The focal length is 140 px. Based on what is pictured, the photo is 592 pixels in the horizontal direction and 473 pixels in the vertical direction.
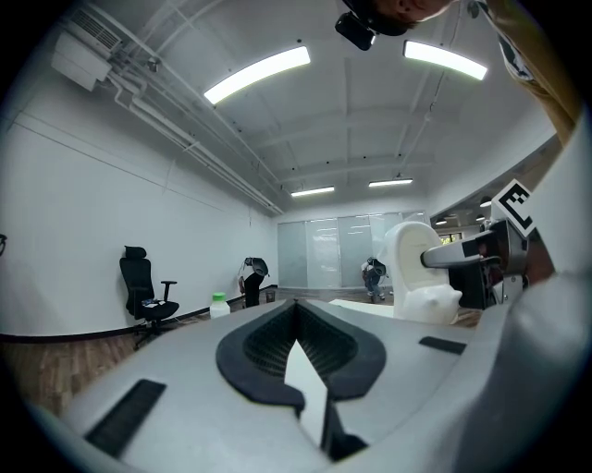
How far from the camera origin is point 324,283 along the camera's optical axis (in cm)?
449.6

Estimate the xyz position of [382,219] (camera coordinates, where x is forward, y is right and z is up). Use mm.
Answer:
(4205, 2918, 496)

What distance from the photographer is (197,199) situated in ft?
7.588

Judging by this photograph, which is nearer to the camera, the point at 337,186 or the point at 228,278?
the point at 228,278

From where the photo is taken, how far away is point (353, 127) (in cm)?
233.6

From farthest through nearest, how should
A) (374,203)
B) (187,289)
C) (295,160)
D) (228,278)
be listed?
(374,203) > (295,160) > (228,278) > (187,289)

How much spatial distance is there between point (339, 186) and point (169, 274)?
529.8cm

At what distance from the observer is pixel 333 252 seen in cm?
454.9

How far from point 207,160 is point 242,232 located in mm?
1991

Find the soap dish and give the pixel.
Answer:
(421, 276)

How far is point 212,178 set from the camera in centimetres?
266.8

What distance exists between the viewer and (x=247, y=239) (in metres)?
3.764

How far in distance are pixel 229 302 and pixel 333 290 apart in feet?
10.022

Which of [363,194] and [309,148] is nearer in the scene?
[309,148]

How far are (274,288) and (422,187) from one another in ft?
21.293

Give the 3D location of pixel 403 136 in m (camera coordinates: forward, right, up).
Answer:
(2.481, 2.666, 2.412)

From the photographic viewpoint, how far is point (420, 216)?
3807 mm

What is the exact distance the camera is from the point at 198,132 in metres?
1.985
